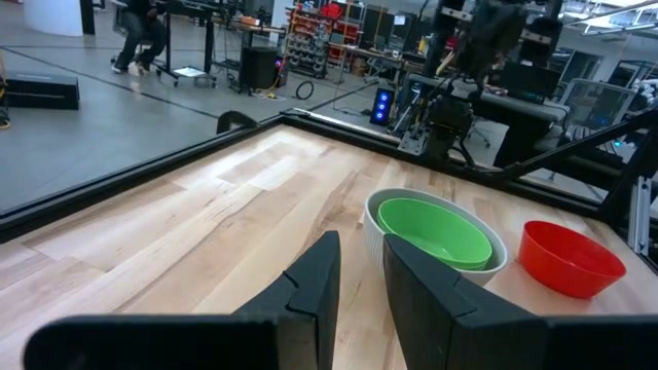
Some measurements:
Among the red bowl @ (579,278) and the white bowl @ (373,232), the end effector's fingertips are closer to the white bowl.
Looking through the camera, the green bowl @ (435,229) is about 41.4 cm away.
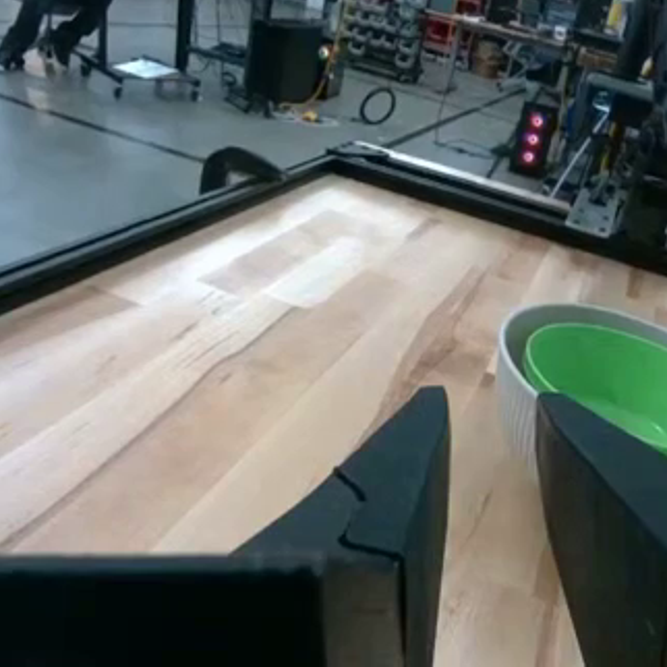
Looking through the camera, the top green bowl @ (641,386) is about 41.4 cm away.
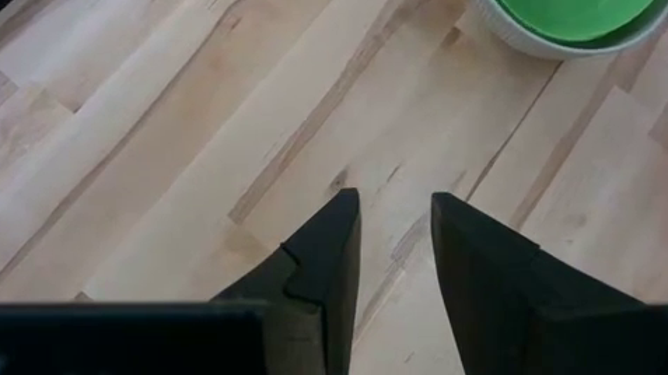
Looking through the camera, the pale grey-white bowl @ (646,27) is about 29.8 cm away.
